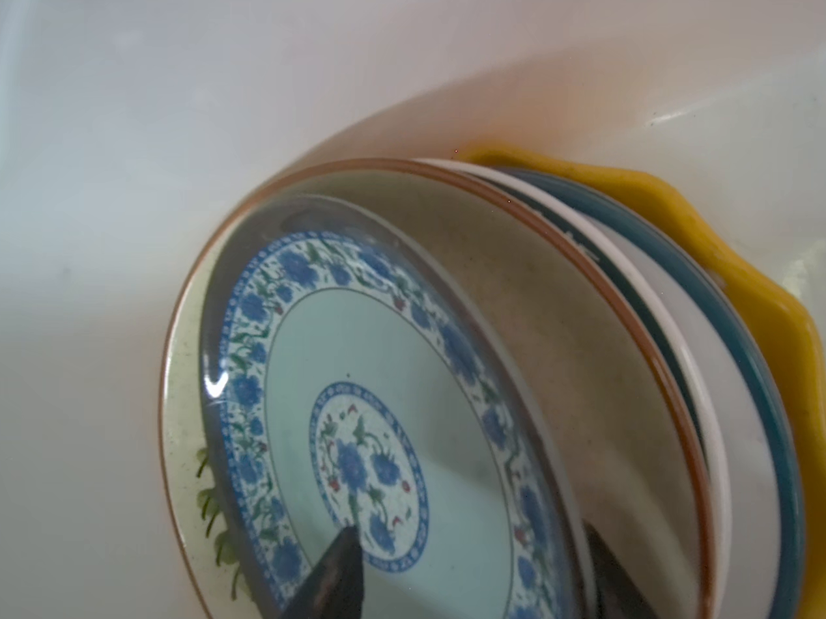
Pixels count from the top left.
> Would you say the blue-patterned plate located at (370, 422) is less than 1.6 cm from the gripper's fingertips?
No.
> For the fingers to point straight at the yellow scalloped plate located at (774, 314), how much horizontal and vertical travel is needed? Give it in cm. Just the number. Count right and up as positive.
(7.7, 3.6)
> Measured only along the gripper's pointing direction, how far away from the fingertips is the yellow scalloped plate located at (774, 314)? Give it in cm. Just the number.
3.2
